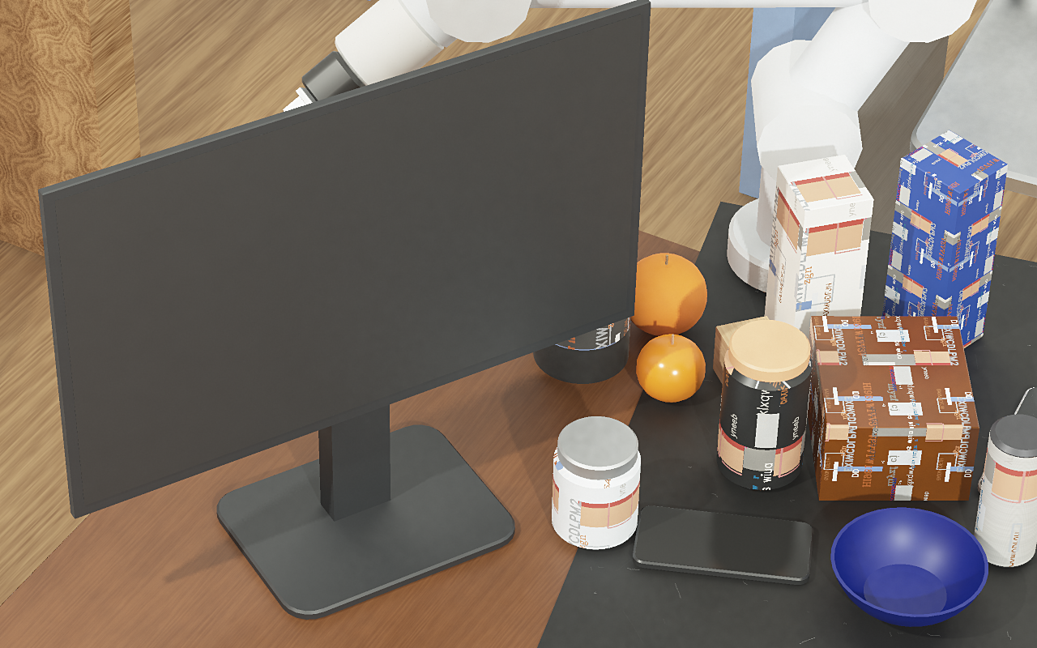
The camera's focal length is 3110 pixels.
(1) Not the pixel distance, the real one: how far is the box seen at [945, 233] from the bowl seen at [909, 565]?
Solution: About 0.31 m.
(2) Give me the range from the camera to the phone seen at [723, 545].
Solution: About 2.64 m.
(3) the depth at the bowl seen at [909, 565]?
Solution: About 2.63 m.
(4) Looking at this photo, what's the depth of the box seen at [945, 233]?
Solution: About 2.75 m.
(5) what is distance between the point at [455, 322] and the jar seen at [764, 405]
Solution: About 0.28 m.
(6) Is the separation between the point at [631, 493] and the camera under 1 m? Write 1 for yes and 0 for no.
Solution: 0
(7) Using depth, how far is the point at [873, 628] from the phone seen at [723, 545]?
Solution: About 0.15 m.
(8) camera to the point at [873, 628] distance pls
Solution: About 2.58 m.
